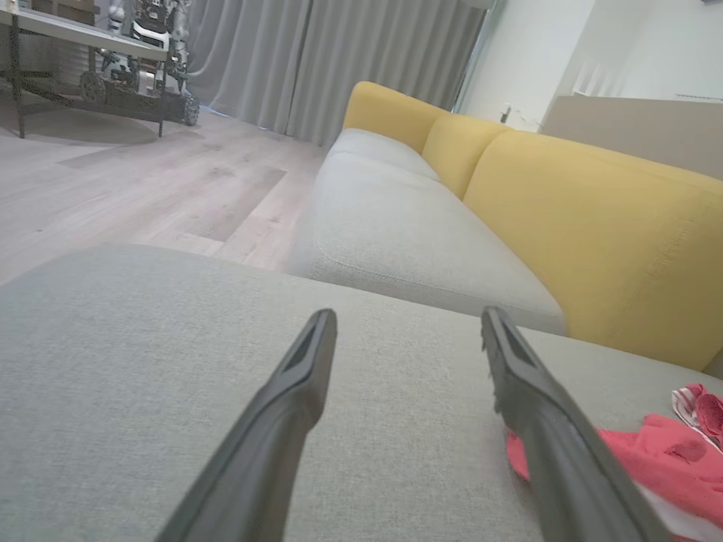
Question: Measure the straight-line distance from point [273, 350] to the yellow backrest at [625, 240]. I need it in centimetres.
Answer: Roughly 70.7 cm

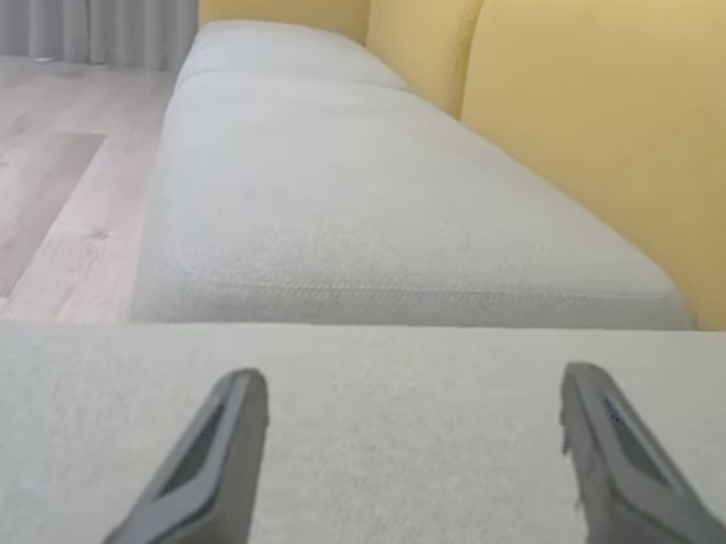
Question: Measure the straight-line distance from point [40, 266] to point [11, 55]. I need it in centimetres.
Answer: Roughly 256.3 cm

